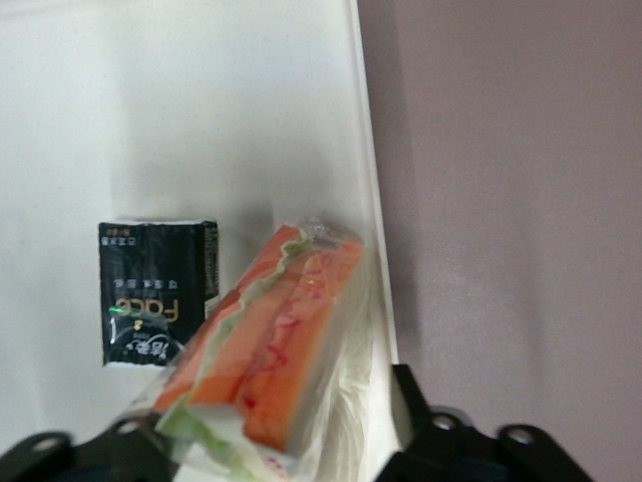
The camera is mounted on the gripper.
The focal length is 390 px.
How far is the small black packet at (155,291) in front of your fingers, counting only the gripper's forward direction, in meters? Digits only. 0.032
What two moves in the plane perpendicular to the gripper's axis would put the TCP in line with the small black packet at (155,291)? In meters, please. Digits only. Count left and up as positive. 0.071, 0.026
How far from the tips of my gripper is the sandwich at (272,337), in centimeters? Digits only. 4.0
